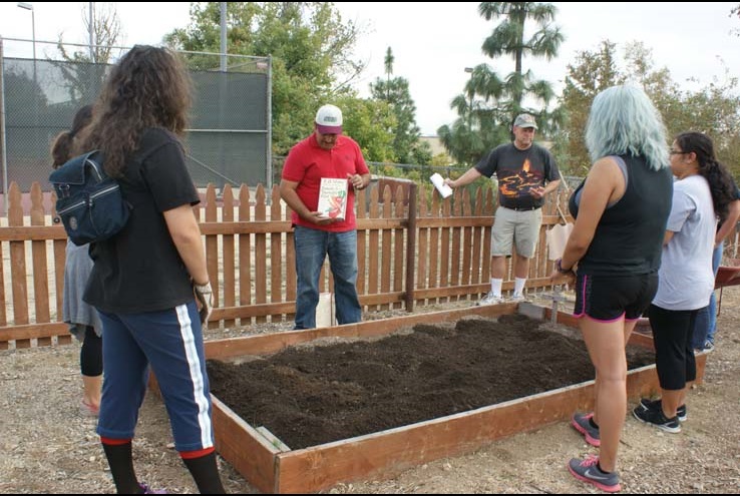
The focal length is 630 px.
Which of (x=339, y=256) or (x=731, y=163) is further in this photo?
(x=731, y=163)

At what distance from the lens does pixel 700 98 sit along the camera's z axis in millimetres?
14031

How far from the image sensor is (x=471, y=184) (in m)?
14.9

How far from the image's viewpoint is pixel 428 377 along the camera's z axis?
4.16 meters

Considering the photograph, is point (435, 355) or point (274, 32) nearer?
point (435, 355)

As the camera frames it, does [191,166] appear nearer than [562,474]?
No

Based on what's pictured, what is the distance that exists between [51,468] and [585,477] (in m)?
2.70

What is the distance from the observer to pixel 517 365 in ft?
14.3

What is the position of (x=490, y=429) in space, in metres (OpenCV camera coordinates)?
(0.66, 0.99, 3.44)

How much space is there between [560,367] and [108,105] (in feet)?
10.8

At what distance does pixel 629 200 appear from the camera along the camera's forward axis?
113 inches

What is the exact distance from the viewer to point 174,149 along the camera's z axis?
7.84 feet

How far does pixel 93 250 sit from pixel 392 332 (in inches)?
117

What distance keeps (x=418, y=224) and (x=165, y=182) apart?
4.51 meters

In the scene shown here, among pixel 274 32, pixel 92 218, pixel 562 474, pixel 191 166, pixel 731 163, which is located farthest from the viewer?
pixel 274 32

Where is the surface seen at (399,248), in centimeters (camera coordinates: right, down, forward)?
(31, 0, 659)

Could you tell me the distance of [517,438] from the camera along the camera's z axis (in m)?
3.56

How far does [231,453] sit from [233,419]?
18 centimetres

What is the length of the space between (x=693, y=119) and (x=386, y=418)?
42.3 feet

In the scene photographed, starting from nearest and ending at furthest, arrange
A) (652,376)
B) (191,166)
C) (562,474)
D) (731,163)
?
(562,474) < (652,376) < (731,163) < (191,166)

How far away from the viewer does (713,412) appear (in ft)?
13.9

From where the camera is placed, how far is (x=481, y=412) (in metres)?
3.39

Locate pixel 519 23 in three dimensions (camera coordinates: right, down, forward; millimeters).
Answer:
(3182, -4768, 13438)
